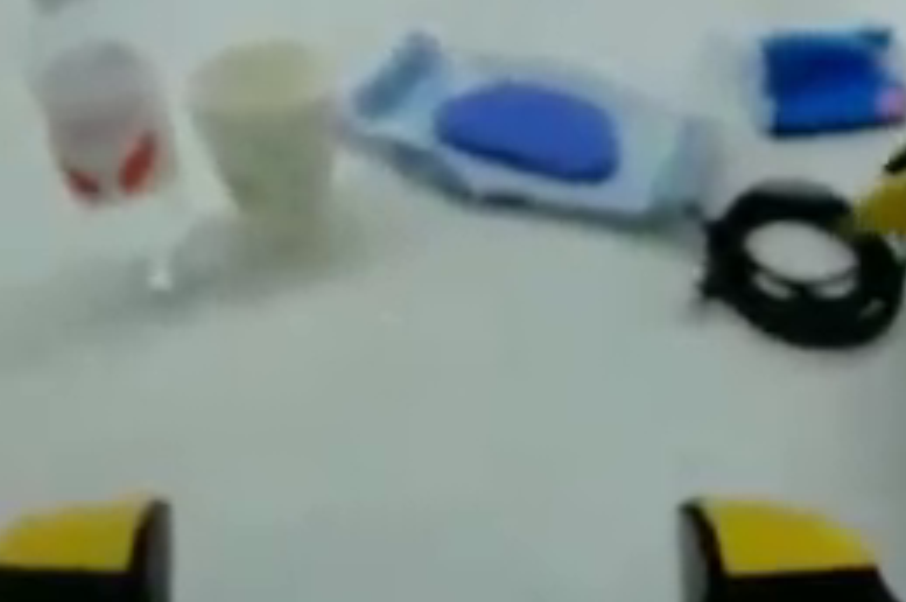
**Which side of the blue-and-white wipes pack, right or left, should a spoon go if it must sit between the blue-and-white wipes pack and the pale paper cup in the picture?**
left

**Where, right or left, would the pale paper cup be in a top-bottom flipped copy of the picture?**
left

